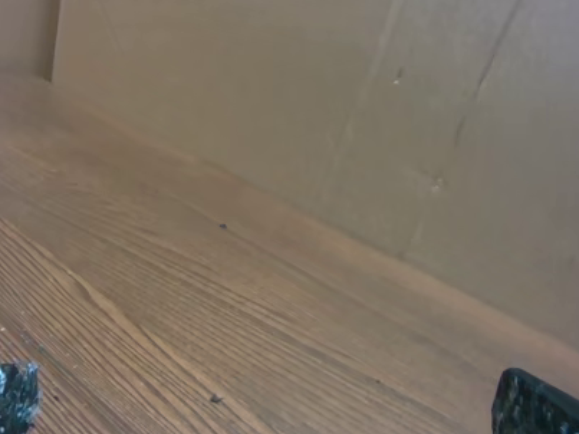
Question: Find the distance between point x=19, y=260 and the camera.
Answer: 410 millimetres

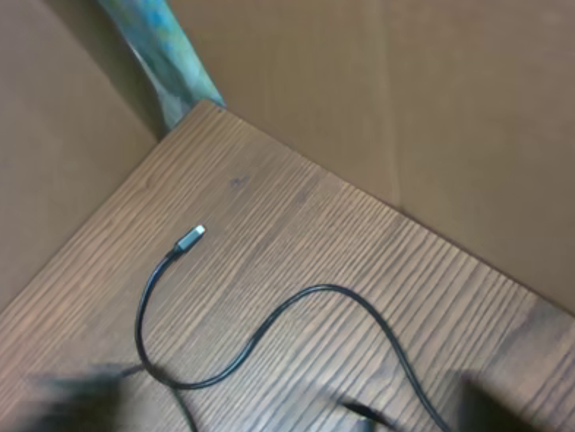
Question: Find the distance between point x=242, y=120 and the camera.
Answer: 488 millimetres

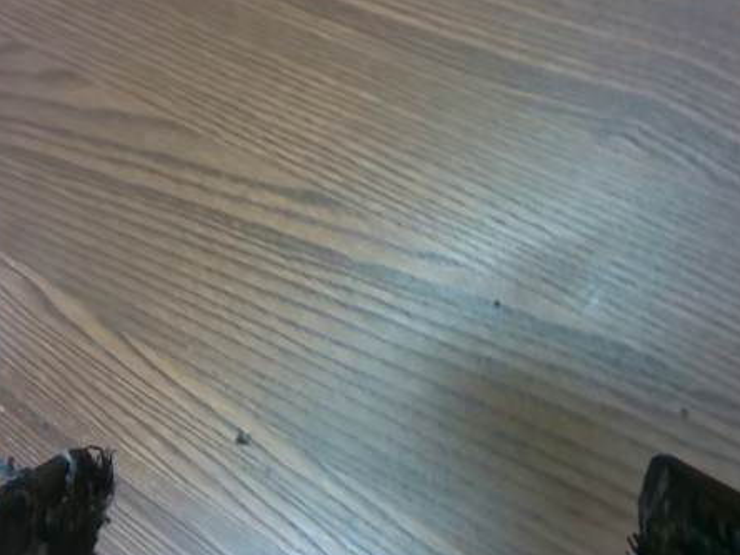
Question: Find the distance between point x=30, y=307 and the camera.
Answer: 330 millimetres

